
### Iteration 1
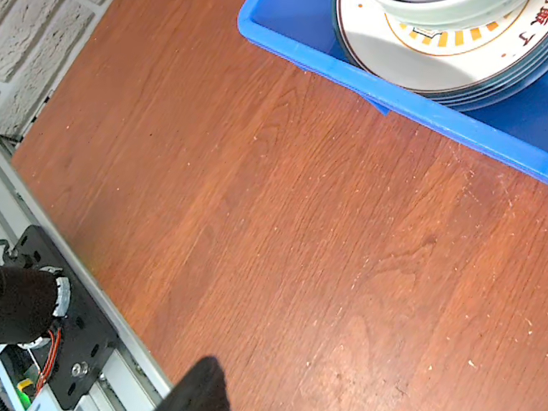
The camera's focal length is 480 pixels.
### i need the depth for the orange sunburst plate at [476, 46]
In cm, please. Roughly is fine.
31

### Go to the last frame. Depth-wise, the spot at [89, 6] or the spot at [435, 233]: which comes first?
spot at [435, 233]


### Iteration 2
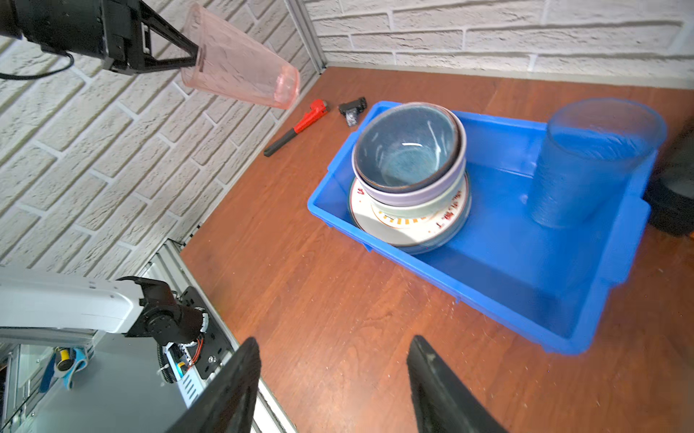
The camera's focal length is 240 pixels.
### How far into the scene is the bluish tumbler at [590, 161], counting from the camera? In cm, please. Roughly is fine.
23


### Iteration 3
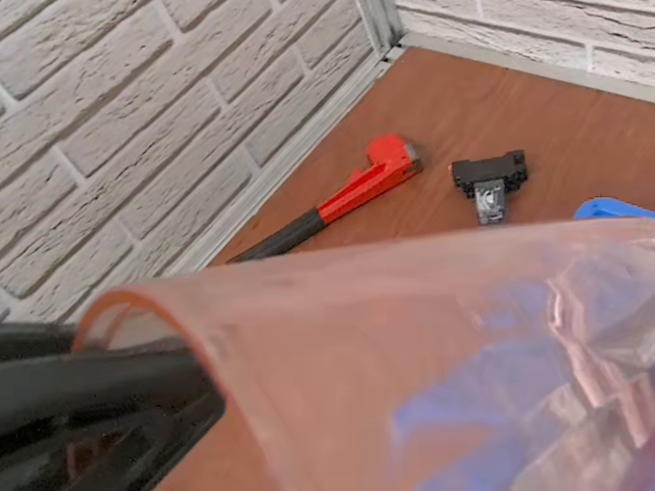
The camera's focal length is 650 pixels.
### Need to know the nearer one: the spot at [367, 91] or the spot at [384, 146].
spot at [384, 146]

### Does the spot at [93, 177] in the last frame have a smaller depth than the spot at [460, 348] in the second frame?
no

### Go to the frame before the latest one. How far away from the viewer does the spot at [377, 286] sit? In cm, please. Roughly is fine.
41

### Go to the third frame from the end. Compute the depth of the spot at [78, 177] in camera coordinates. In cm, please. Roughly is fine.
63

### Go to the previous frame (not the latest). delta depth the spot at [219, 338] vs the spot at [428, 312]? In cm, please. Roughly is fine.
12

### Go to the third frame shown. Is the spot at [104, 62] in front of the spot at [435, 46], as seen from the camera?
yes

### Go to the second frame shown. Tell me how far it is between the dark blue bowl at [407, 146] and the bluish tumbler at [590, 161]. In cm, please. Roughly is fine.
21

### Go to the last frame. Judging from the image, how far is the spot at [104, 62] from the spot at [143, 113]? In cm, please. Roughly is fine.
6

